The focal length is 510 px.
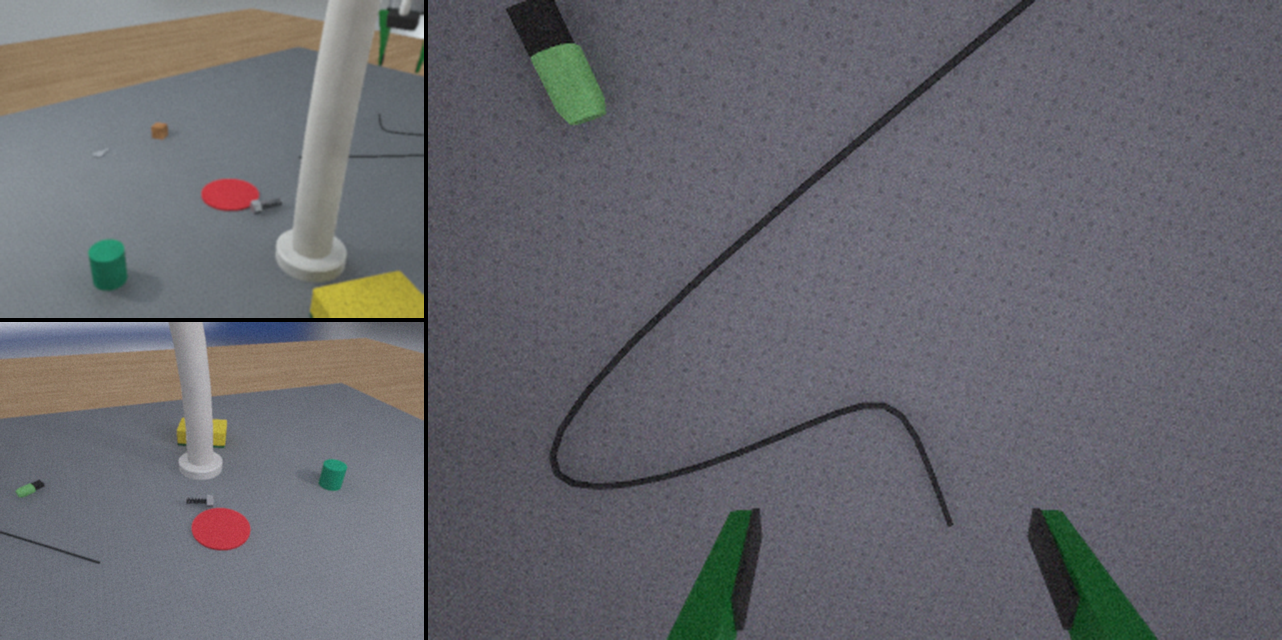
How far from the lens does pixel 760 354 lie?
267 millimetres

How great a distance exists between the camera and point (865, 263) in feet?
0.825

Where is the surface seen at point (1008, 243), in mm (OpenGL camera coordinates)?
(75, 38, -250)

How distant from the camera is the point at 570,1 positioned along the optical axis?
8.15 inches

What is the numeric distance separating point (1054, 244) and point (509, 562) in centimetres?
36.8

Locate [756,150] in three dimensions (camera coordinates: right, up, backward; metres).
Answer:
(-0.044, 0.077, -0.230)

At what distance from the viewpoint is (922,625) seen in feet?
1.131

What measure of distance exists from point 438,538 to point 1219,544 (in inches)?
19.11

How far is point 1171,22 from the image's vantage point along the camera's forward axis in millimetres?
218

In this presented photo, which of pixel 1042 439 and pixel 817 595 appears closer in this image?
pixel 1042 439

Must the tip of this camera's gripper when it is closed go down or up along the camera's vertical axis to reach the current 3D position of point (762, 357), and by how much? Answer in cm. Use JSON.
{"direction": "up", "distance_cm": 2.6}

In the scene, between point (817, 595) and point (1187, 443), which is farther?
point (817, 595)

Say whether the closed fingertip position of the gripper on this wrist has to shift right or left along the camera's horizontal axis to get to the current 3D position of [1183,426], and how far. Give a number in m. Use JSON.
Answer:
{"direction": "right", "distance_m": 0.182}

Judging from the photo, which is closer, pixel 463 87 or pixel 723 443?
pixel 463 87

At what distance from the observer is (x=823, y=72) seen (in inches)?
8.65

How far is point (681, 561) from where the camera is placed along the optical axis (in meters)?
0.316

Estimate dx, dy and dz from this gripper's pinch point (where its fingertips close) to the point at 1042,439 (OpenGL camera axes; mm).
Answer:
(99, -23, -178)

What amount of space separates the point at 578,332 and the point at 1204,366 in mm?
335

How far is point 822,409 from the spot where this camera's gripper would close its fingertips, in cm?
16.7

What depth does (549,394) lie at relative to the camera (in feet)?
0.889

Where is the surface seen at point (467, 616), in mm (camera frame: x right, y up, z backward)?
(-250, -191, -326)

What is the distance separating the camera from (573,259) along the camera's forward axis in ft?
0.804

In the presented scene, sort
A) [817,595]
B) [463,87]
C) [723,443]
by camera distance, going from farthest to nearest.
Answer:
[817,595]
[723,443]
[463,87]

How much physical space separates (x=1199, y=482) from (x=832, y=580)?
0.774 ft

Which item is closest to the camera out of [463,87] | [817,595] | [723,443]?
[463,87]

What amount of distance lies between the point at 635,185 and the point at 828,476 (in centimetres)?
18.7

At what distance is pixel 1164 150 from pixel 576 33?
266 mm
